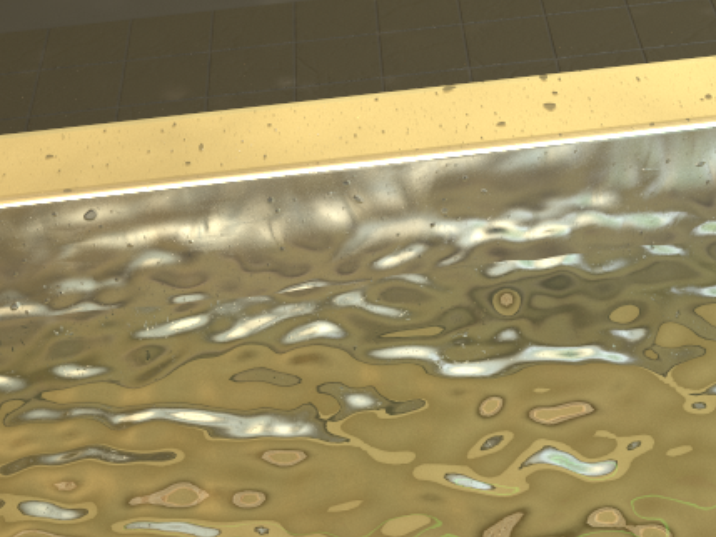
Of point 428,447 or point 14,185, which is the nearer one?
point 428,447

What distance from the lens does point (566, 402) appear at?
3.52 ft

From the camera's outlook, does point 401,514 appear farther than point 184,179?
No

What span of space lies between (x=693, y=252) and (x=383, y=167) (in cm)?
26

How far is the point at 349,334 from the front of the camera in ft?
3.82

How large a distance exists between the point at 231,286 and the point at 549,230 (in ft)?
0.86

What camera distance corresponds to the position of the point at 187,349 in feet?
3.85

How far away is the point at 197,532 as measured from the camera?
1027 mm

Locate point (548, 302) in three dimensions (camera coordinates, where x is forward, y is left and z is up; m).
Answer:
(1.17, -0.15, -0.03)

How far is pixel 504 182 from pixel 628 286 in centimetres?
13

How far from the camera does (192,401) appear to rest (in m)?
1.13

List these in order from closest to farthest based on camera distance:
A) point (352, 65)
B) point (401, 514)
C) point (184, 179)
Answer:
1. point (401, 514)
2. point (184, 179)
3. point (352, 65)

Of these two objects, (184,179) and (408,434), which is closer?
(408,434)

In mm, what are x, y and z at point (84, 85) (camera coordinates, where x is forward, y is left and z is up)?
(2759, 484, 324)

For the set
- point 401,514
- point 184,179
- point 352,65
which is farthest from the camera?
point 352,65

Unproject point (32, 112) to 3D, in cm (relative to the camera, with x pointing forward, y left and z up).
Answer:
(271, 56, 27)

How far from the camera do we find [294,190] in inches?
45.7

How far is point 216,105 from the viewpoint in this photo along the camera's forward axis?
8.72 ft

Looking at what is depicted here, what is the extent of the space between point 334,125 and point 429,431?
10.5 inches

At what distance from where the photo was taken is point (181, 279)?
47.6 inches

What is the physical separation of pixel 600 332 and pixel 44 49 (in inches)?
77.3

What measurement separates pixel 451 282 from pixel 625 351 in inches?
6.4

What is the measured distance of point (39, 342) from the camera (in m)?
1.21
